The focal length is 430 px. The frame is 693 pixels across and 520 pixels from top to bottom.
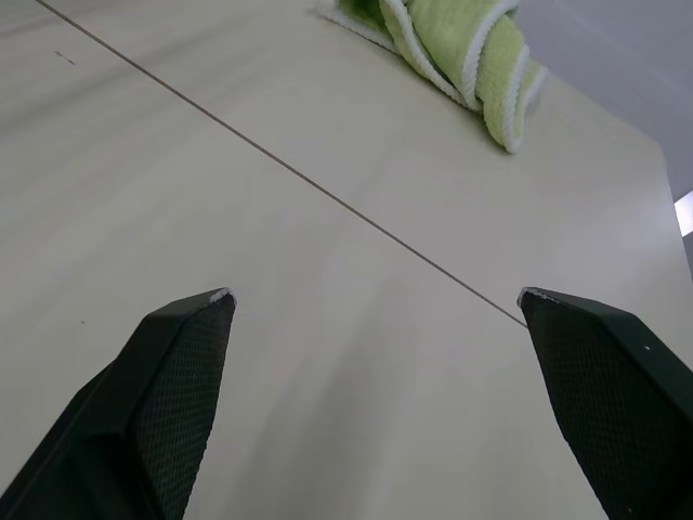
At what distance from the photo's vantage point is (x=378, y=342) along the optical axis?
183 mm

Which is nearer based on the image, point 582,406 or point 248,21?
point 582,406

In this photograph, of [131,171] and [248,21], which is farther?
[248,21]

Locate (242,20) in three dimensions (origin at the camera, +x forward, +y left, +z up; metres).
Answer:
(0.290, 0.073, 0.168)

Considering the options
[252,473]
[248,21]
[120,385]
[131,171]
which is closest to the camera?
[120,385]

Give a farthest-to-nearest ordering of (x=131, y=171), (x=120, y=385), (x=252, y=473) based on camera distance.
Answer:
(x=131, y=171)
(x=252, y=473)
(x=120, y=385)

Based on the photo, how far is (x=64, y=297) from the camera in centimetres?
14.2

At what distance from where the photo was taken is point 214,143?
0.214 metres

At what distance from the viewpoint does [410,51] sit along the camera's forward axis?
1.097ft

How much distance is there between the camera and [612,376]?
0.221ft

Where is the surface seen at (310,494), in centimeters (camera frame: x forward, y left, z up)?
(13.9, 1.2, -7.6)

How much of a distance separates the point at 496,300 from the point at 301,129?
5.77 inches

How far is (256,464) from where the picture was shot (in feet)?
0.448

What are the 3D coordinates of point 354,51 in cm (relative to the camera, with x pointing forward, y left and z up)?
(32.4, -0.5, 16.3)

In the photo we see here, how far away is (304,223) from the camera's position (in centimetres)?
20.7

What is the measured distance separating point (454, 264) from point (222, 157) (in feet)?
0.439

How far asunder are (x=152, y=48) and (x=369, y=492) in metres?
0.250

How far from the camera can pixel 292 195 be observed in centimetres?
21.4

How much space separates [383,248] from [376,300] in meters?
0.033

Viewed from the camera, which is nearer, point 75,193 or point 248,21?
point 75,193

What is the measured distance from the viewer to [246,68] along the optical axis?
10.24 inches

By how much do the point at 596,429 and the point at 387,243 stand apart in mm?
156
